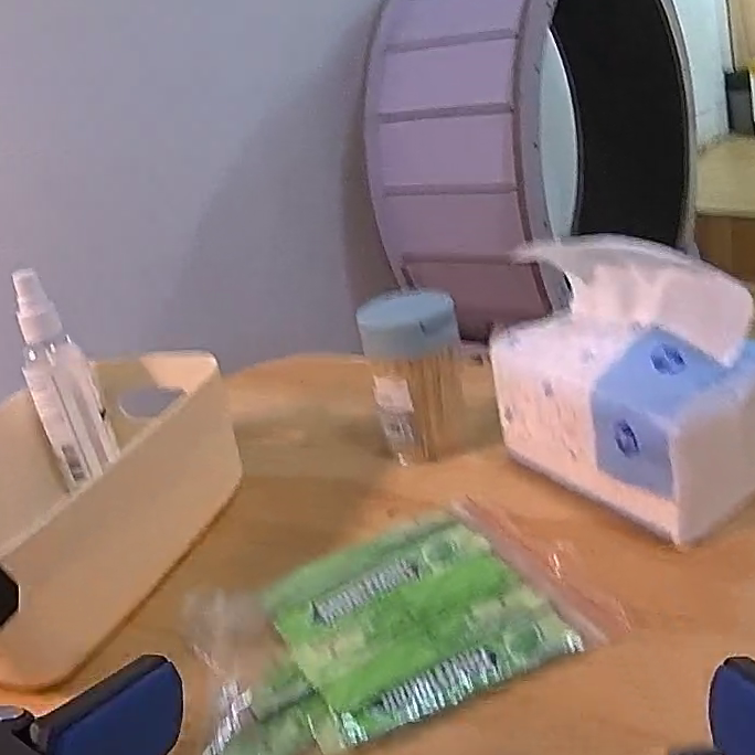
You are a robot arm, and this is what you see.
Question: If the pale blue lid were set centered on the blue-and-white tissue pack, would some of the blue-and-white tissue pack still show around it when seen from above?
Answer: yes

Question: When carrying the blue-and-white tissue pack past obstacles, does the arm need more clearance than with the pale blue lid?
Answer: yes

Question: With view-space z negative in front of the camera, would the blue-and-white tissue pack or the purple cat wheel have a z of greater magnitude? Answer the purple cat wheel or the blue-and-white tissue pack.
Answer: the purple cat wheel

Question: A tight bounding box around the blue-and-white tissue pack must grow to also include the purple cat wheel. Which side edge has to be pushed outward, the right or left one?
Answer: left

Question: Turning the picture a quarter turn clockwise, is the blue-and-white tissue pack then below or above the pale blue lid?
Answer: below

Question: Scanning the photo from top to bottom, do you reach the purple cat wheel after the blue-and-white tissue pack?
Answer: no

